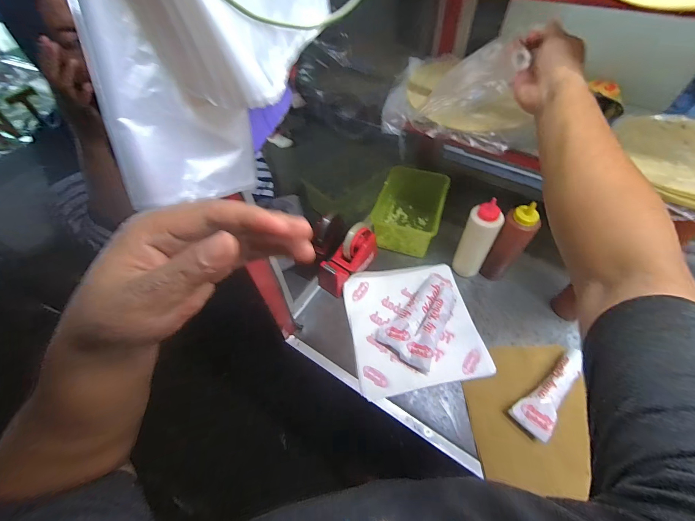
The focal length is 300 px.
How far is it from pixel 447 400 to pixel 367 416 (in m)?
0.148

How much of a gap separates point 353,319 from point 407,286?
14.7 cm

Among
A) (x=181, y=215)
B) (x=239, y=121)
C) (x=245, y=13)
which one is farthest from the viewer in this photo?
(x=239, y=121)

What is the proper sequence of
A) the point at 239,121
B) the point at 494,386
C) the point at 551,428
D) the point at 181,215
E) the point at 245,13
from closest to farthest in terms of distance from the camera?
the point at 181,215 → the point at 245,13 → the point at 239,121 → the point at 551,428 → the point at 494,386

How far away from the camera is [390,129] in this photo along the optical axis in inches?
21.65

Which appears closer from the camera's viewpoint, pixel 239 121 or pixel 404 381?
pixel 239 121

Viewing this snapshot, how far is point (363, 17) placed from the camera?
25.67 inches

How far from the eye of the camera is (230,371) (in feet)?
1.590

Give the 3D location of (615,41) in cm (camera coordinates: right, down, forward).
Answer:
(46.4, -37.8, 52.1)

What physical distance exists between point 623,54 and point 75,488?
0.934m

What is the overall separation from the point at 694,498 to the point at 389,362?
44.3 cm

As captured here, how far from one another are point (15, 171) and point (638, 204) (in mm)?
1535

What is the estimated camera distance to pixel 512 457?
0.505m

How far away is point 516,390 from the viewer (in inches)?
21.59

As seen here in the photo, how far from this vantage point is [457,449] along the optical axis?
1.634 feet

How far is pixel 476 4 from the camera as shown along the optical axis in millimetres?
598

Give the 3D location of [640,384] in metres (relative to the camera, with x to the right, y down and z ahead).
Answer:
(0.221, 0.093, 0.226)

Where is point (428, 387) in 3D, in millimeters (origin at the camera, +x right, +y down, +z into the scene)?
(152, 237, 562)

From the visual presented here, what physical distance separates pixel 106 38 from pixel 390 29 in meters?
0.660

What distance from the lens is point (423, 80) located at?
612 millimetres

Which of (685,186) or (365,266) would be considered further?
(365,266)

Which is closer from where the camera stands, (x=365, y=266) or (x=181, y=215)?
(x=181, y=215)

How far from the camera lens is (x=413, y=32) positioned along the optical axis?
0.661 metres
